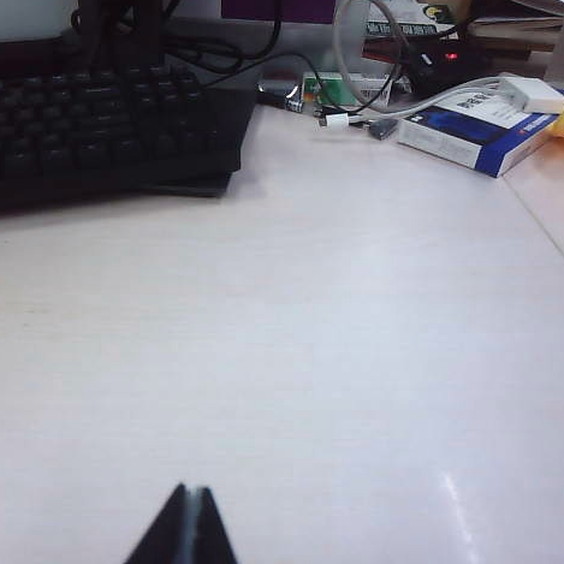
* **fingertip plane to the black keyboard at (33, 124):** 32.6 centimeters.
* **the black keyboard at (33, 124) side relative to gripper (left/right):** Left.
